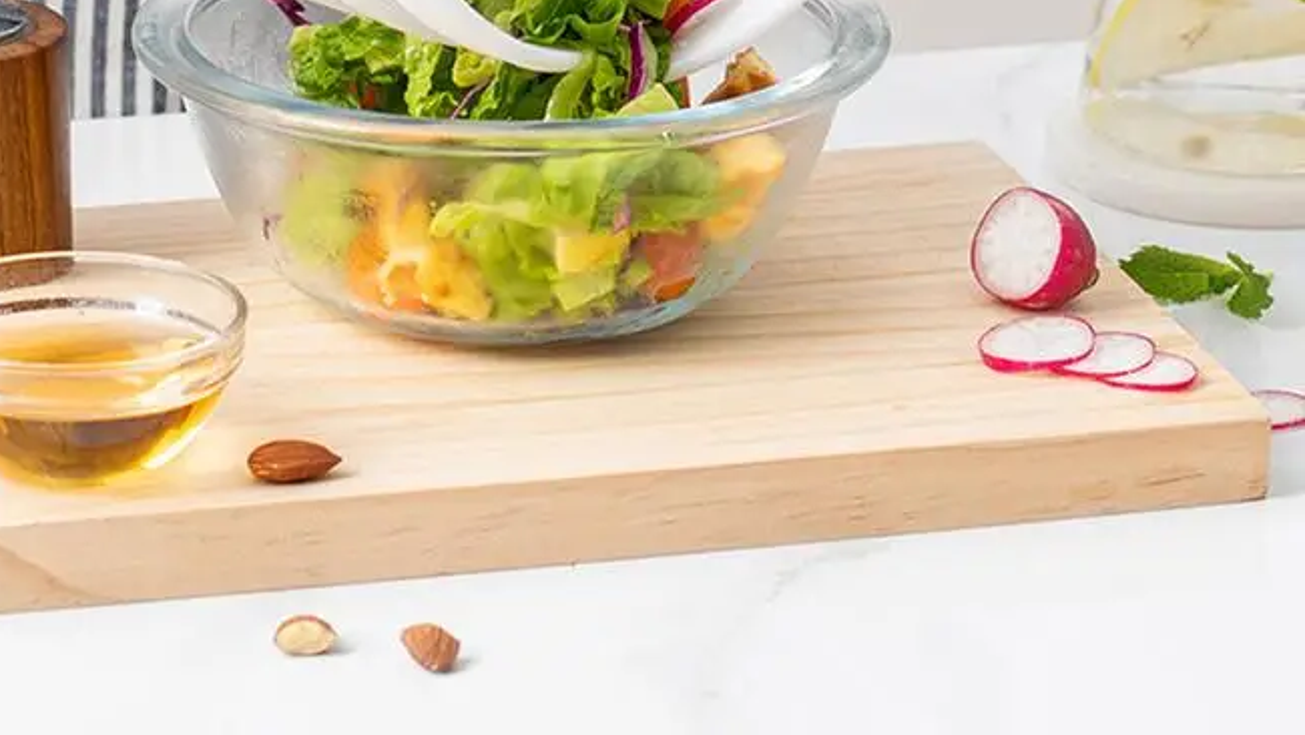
Query: How far apart, point to point, are the sliced radish at (1032,252) and the wooden cutting board at (571,428) in centimeters? Just the number.
Result: 14.4
Query: Am I right that the sliced radish at (1032,252) is wider than 1 centimeter? Yes or no?
Result: Yes.
Query: How far does the camera sit from the wooden cutting board at (571,428) in centimeters? Just the number.
Result: 108.9
